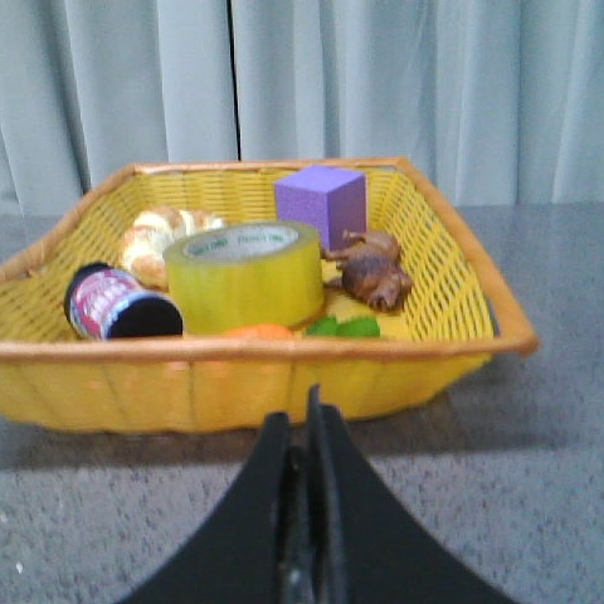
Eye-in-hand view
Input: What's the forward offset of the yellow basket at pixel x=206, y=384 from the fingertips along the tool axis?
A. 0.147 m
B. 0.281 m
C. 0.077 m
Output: A
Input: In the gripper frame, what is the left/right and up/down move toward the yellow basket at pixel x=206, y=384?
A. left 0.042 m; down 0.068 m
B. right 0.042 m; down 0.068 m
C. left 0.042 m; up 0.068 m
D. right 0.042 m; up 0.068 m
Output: A
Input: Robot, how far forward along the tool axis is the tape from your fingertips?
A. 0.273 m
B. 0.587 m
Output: A
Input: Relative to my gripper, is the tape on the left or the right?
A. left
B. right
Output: A
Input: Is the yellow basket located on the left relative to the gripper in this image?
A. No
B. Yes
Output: B
